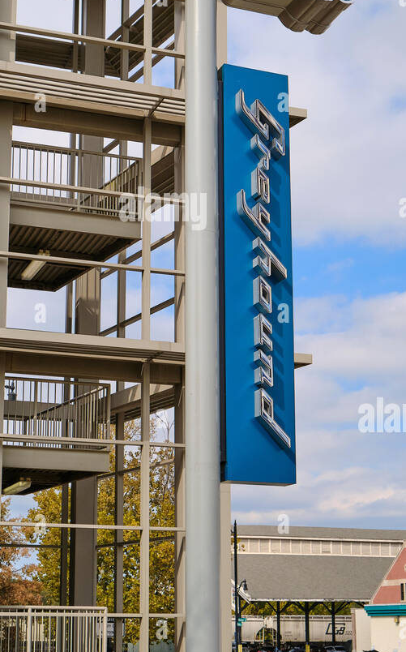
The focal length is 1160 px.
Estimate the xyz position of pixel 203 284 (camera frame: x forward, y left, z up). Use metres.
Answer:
(11.86, -0.01, 0.43)

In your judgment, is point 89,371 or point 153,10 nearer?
point 89,371

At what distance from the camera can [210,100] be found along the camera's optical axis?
12.3 m

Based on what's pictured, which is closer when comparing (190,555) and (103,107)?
(190,555)

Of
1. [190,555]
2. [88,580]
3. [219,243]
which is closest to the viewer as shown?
[190,555]

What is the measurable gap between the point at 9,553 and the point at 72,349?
3428cm

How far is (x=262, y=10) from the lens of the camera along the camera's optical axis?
1392 centimetres

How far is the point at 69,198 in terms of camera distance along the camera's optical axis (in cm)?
2183

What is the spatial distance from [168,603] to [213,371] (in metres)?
37.0

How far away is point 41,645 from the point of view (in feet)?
62.6

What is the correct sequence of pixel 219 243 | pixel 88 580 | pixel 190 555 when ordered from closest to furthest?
pixel 190 555 → pixel 219 243 → pixel 88 580

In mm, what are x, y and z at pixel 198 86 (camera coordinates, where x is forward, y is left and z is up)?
(12311, 50, 2573)

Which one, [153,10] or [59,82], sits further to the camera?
[153,10]

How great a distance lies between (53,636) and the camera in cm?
1994

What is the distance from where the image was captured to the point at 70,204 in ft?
69.0

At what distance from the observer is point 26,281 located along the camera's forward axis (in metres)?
25.1

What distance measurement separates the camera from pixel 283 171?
60.2 feet

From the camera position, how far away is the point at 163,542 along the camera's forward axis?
152 feet

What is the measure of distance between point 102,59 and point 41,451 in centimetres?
840

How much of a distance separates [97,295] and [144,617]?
7409 millimetres

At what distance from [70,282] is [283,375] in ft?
30.8

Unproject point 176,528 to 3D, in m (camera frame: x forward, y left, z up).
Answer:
(19.70, 0.45, -3.38)

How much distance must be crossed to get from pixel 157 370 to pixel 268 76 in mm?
5462
